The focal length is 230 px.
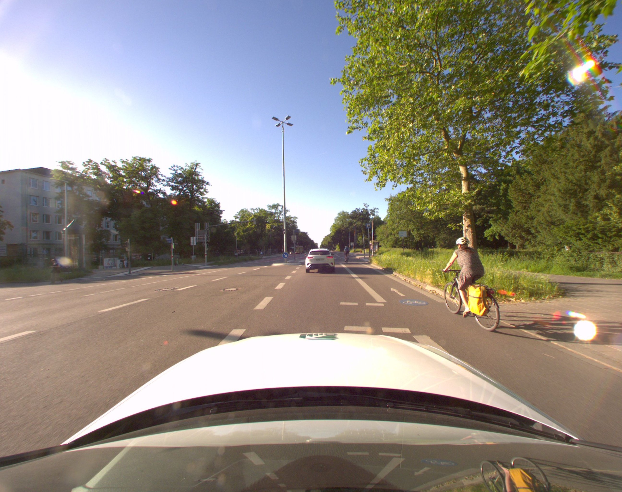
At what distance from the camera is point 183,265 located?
3128 cm

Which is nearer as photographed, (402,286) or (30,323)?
(30,323)

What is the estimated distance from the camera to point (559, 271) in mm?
11087

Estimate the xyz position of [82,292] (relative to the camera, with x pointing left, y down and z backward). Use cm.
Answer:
(977, 199, -974)

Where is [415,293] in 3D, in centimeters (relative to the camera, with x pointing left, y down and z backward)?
(-321, 156, -747)

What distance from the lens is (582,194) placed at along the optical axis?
21.9 m

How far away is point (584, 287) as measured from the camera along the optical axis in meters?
7.11

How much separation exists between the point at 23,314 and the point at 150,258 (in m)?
37.3

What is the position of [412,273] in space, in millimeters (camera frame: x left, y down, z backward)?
(-3998, 1185, -9556)

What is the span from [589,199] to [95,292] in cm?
3700

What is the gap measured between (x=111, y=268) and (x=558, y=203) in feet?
165

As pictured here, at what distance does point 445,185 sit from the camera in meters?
11.9

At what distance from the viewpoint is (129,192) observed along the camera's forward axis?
1754 inches

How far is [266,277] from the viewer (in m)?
12.4

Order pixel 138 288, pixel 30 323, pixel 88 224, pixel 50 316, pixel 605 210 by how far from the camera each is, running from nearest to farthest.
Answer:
pixel 30 323
pixel 50 316
pixel 138 288
pixel 605 210
pixel 88 224

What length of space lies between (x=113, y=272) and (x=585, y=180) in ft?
156

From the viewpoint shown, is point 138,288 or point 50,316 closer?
point 50,316

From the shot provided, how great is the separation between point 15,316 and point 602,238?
115 feet

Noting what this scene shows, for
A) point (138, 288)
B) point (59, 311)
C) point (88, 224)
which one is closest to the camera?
point (59, 311)

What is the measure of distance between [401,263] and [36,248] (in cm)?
6496

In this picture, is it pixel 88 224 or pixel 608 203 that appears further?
pixel 88 224

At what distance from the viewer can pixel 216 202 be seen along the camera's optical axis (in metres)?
56.1

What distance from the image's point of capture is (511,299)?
6278mm
